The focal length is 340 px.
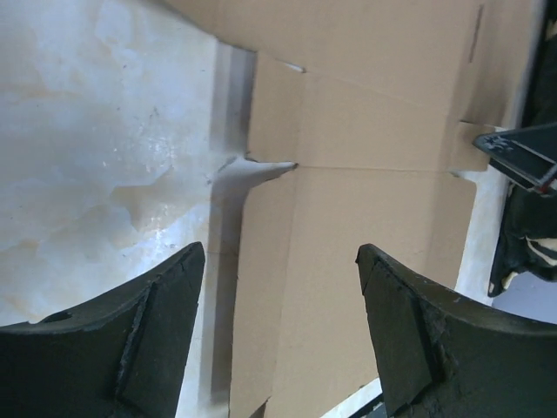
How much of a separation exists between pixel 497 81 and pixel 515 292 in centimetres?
53.9

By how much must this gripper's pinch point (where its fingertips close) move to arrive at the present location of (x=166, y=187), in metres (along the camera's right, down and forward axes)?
(-0.059, -0.030, 0.020)

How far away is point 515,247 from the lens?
2.103 ft

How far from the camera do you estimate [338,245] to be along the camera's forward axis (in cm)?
27.9

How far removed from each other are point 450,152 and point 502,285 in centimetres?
44.5

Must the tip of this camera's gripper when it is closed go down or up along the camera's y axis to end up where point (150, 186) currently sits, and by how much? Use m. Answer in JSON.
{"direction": "up", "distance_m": 0.030}

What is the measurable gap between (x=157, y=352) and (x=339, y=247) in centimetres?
20.4

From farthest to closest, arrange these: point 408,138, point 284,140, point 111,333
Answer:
point 408,138, point 284,140, point 111,333

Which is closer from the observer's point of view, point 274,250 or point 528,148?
point 274,250

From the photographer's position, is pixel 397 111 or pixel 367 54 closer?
pixel 367 54

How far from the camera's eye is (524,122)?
571 millimetres

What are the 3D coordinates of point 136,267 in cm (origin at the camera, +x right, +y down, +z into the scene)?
(-7.3, 2.9, 16.8)

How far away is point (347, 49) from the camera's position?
23.5 cm

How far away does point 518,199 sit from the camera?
60.0 cm

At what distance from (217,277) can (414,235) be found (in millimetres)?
253

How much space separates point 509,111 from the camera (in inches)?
20.07

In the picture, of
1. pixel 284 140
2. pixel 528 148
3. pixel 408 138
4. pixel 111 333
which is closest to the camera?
pixel 111 333

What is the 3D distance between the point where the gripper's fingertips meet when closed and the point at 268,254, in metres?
0.08

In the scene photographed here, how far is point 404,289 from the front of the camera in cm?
9.6

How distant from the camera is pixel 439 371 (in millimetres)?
75

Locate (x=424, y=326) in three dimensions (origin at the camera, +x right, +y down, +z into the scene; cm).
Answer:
(3.5, 2.9, 8.3)

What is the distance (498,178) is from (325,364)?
1.434ft

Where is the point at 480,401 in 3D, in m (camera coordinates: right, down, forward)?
(0.037, 0.036, 0.063)

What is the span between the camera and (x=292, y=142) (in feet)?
0.71

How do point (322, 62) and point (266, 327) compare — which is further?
point (266, 327)

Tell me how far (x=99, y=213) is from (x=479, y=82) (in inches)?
17.16

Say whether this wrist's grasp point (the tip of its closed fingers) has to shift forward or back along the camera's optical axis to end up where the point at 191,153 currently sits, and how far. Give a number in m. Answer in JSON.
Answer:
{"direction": "forward", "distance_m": 0.025}
